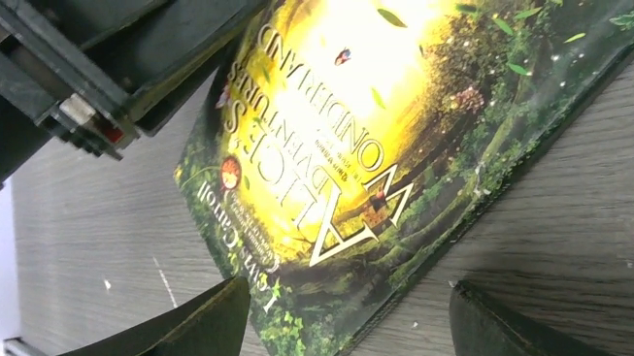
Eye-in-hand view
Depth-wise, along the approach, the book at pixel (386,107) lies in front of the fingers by 2.0 in.
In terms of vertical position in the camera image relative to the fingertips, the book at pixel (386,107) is further up.
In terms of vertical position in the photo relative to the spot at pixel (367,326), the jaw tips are further up.
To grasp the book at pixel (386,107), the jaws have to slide right.
